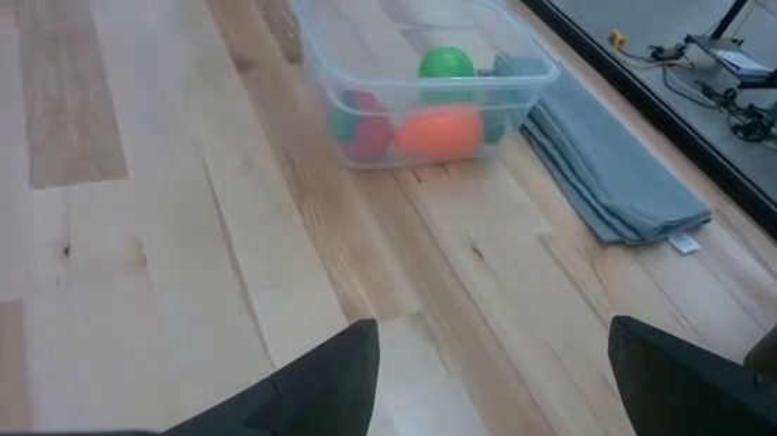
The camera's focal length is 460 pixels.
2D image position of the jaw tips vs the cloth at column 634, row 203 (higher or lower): lower
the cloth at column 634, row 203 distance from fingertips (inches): 12
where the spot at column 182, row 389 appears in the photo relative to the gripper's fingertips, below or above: below
